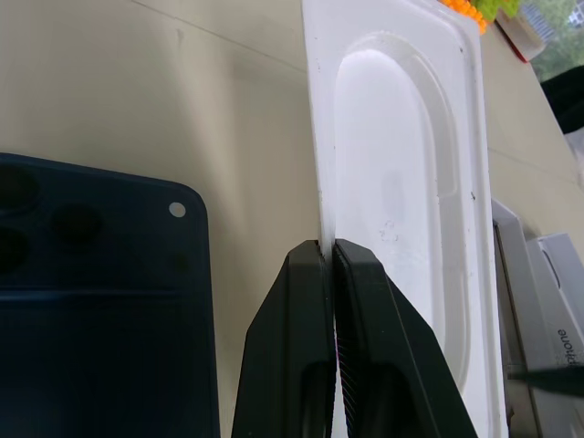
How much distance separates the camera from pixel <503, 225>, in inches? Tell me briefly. Its depth is about 12.5 inches.
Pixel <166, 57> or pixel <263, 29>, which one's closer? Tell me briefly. Pixel <166, 57> is the nearer one.
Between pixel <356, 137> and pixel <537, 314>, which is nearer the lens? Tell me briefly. Pixel <356, 137> is the nearer one.
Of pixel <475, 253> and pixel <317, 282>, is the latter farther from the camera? no
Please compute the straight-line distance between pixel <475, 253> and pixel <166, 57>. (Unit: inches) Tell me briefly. That's roughly 6.5 inches.
